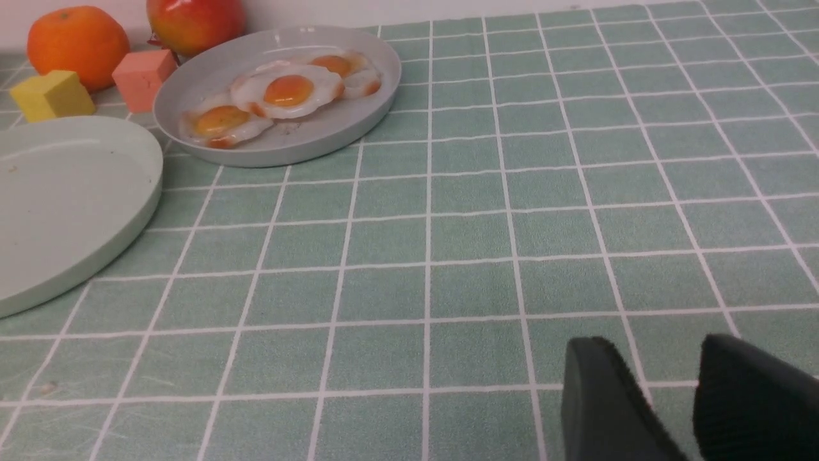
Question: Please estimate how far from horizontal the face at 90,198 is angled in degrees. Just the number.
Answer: 3

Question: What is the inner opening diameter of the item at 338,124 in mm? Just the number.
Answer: 175

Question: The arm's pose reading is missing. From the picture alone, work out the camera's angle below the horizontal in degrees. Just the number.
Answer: 42

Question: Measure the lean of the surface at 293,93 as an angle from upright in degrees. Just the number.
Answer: 76

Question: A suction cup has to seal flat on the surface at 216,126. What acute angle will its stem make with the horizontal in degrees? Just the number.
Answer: 83

